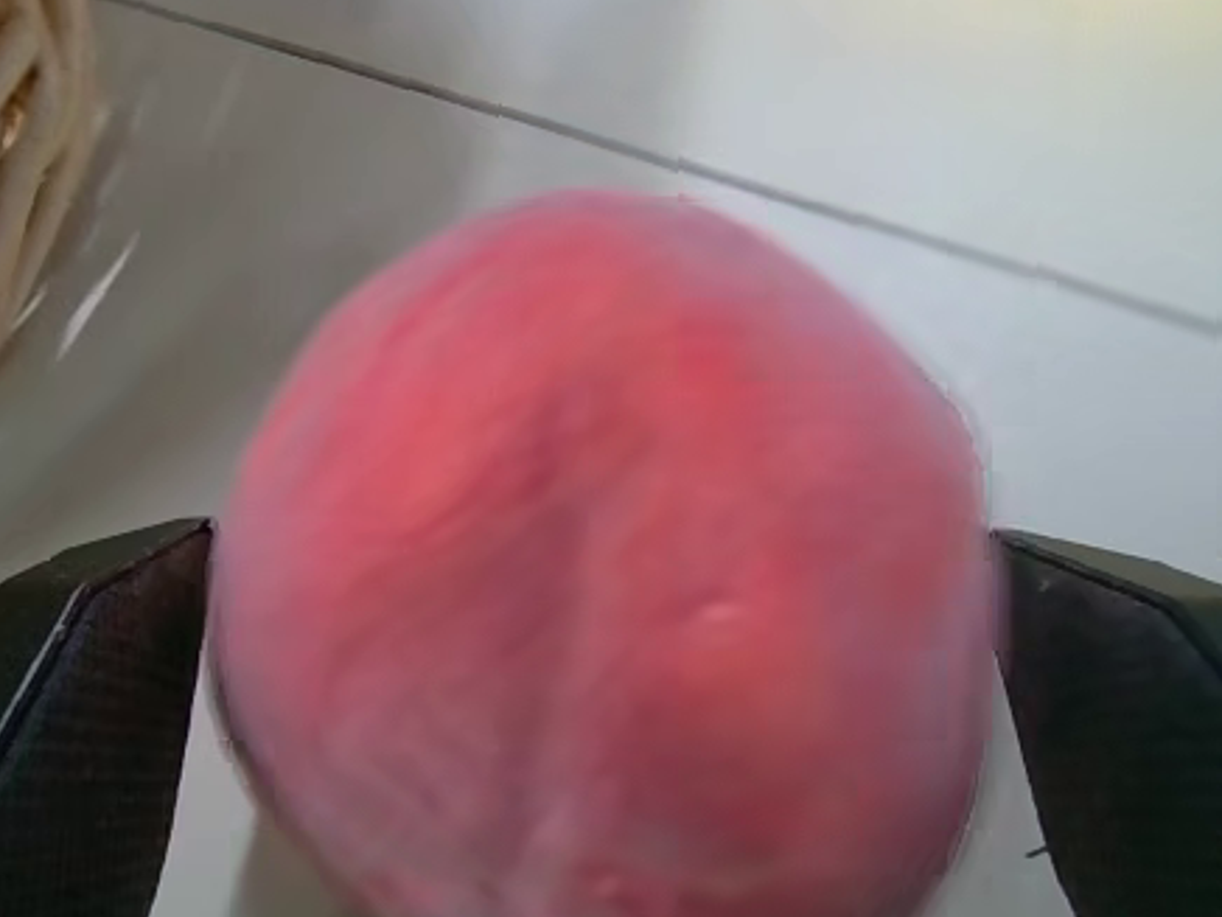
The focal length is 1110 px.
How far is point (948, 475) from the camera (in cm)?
7.9
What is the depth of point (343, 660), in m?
0.075
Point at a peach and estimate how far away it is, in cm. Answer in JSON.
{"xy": [606, 601], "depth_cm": 6.8}
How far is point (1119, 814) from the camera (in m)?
0.075
